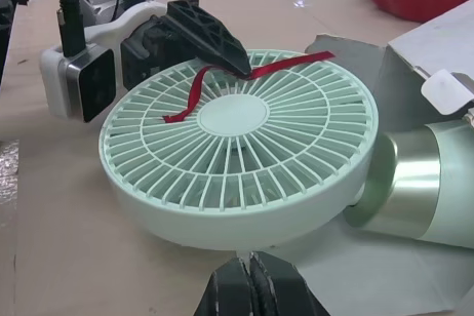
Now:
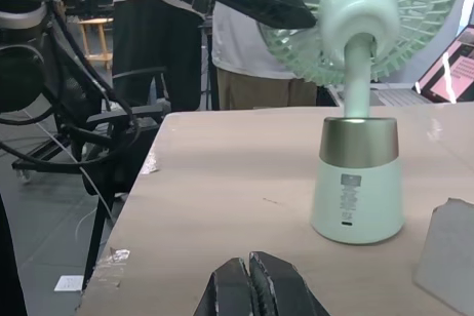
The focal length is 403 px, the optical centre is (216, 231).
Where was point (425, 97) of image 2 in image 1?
out of view
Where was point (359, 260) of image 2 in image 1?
hidden
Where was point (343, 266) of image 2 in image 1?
hidden
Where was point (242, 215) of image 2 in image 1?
hidden
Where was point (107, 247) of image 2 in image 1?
out of view
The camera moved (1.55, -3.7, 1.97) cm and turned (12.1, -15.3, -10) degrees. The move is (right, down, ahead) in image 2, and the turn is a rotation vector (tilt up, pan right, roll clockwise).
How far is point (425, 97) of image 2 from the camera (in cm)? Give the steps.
Match in image 1: out of view, so can't triangulate
Estimated depth ≈ 113.4 cm
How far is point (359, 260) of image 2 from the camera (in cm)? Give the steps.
Match in image 1: hidden, so can't triangulate
Estimated depth ≈ 32.4 cm
